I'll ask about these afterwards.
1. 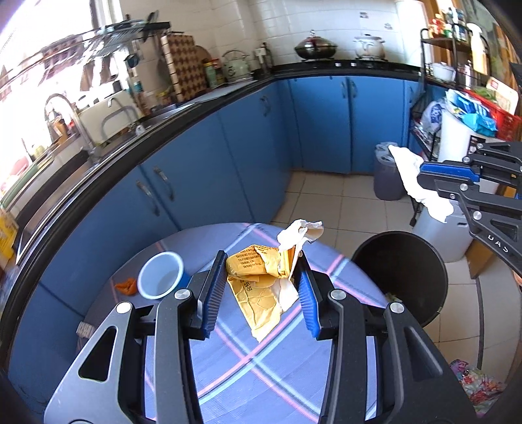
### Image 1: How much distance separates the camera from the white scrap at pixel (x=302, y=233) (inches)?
4 inches.

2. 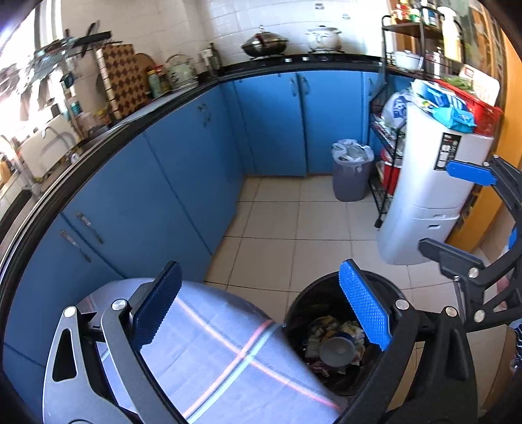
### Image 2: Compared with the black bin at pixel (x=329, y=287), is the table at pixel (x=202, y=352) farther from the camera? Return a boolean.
False

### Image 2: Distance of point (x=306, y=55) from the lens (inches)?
39 inches.

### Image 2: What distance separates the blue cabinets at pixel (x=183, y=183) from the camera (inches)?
29 inches.

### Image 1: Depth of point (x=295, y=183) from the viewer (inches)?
57 inches.

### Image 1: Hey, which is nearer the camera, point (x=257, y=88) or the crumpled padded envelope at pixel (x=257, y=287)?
The crumpled padded envelope at pixel (x=257, y=287).

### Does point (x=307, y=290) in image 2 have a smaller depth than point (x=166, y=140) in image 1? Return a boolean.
True

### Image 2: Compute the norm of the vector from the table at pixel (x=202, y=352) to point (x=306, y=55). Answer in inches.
58 inches.

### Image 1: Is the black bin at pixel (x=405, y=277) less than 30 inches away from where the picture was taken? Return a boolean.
True

